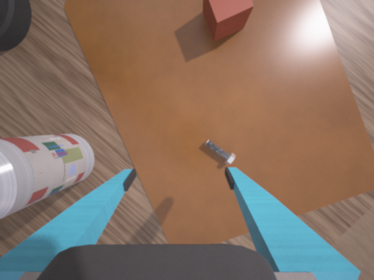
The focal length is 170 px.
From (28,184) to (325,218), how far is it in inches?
11.85

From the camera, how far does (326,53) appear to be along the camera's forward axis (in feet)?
0.592

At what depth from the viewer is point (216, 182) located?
0.201m

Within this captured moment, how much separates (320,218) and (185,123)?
7.70 inches

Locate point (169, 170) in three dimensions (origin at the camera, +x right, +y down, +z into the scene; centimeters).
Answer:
(-2.1, 3.8, 20.4)

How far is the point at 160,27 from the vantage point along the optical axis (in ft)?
0.623

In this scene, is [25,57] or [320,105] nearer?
[320,105]

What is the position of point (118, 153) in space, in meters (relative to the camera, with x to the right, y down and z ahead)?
(-0.085, 0.017, 0.208)

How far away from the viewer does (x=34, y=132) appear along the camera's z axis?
0.701 feet

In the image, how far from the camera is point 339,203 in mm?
195

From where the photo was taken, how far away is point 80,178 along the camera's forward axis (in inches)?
7.71

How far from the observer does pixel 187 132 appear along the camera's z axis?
0.198 metres

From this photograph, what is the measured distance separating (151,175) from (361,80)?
0.260 m

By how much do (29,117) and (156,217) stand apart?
0.206m

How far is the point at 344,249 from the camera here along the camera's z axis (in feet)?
3.716

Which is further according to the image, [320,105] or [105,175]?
[105,175]

